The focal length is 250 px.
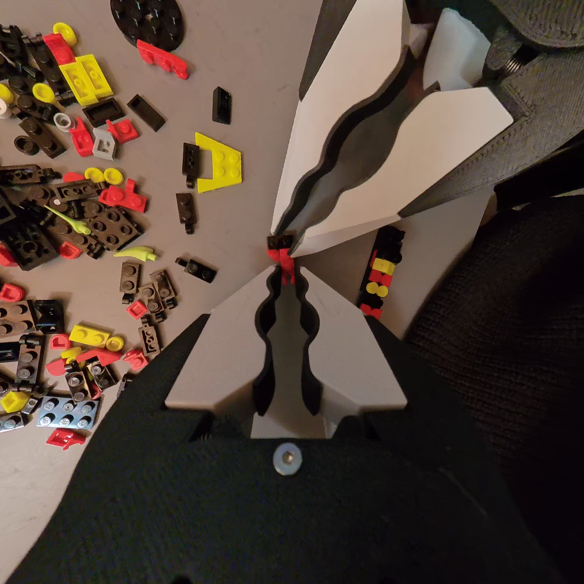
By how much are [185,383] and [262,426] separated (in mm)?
113

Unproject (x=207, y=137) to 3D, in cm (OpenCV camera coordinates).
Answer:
(-4.7, -8.7, 13.8)

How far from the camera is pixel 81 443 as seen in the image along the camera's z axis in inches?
5.14

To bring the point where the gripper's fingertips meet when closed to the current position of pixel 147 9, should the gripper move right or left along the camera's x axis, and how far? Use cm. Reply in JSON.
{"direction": "left", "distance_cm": 7.2}

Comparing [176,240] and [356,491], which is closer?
[356,491]

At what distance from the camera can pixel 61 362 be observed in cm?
12.5

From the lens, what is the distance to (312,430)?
173 millimetres

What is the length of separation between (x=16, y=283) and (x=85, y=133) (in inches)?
3.19

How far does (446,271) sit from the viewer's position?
0.633 feet

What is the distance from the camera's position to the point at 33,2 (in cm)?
11.2

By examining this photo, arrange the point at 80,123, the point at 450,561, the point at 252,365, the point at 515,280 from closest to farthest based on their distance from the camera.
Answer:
the point at 450,561
the point at 252,365
the point at 80,123
the point at 515,280

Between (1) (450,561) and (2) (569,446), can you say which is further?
(2) (569,446)

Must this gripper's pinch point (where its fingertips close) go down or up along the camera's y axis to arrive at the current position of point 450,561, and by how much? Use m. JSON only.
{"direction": "down", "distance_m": 0.057}

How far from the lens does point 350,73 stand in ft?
0.295

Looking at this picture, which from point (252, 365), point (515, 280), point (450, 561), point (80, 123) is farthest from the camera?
point (515, 280)

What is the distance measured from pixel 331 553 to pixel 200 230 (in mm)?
141

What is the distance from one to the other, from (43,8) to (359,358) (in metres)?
0.207

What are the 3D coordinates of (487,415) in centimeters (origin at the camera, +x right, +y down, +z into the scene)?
(12.0, 7.5, 15.0)

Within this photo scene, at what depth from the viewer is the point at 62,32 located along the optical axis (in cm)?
11.5

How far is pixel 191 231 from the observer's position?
0.450ft

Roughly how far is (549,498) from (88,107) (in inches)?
11.97

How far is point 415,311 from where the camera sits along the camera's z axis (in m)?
0.188

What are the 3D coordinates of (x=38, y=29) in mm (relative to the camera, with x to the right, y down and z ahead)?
(-117, -121, 113)

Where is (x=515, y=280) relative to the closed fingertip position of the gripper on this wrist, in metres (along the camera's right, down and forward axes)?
(0.161, 0.006, 0.024)

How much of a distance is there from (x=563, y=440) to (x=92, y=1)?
32.4 cm

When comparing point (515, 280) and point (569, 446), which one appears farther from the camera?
point (515, 280)

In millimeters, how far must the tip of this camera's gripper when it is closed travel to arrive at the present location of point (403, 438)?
110
